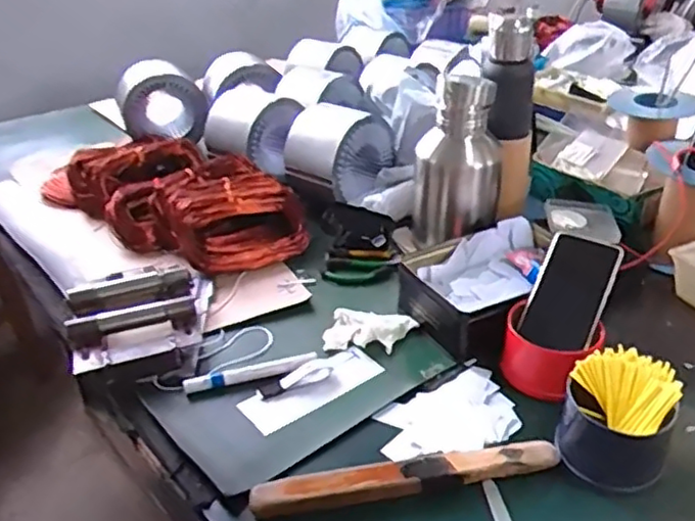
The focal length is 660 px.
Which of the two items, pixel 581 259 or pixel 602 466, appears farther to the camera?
pixel 581 259

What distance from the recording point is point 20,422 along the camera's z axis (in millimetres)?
1833

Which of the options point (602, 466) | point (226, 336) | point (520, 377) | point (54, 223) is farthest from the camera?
point (54, 223)

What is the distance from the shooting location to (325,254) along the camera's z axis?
3.127 ft

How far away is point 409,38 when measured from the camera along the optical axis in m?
1.543

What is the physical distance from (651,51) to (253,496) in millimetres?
1415

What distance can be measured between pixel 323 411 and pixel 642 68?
127.8 cm

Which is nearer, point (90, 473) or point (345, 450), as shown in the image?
point (345, 450)

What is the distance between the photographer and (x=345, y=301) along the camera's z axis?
852mm

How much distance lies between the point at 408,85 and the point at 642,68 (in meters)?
0.826

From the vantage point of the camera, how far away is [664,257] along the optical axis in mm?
873

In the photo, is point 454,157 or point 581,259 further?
point 454,157

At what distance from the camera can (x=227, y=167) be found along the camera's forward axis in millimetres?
1050

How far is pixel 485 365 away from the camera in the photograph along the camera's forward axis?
29.17 inches

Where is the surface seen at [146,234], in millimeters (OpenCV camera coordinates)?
(-305, -40, 1028)

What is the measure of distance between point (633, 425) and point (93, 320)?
58.2 centimetres

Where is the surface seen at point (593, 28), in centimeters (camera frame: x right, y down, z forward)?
(60.4, -57.2, 157.8)

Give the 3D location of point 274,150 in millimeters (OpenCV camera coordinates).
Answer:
(-120, -181, 1099)

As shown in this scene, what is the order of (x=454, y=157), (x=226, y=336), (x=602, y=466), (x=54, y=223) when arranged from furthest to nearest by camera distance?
(x=54, y=223), (x=454, y=157), (x=226, y=336), (x=602, y=466)

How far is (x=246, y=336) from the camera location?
31.85 inches

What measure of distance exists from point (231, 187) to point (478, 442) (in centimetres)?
57.3

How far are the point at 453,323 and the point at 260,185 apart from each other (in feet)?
1.430

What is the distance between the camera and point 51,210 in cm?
115.9
